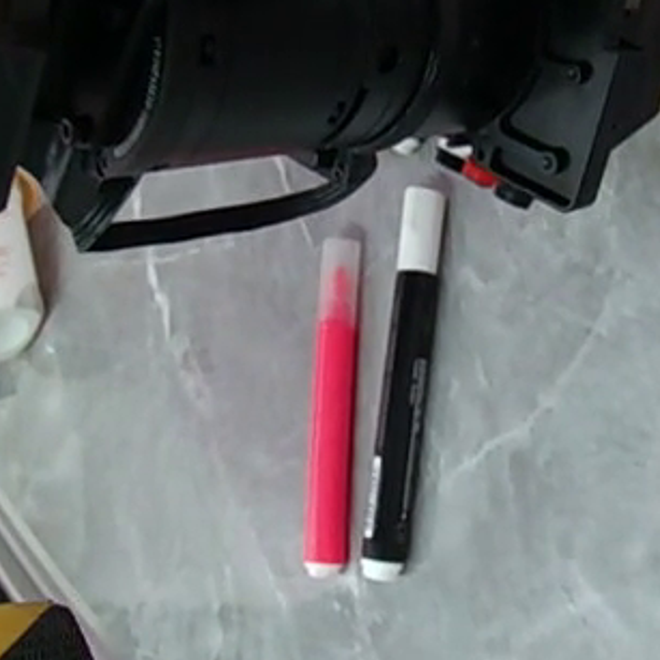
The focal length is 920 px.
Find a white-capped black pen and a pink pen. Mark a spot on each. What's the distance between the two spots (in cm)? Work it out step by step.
White-capped black pen: at (426, 207), depth ≈ 33.9 cm
Pink pen: at (342, 259), depth ≈ 36.4 cm
Difference in the image plane ≈ 4.0 cm
Depth difference = 36.4 − 33.9 = 2.5 cm
Total distance = √(difference in the image plane² + depth difference²) = √(4.0² + 2.5²) = 4.7 cm
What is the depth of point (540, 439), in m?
0.297
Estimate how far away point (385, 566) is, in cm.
30.9
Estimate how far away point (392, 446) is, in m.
0.318
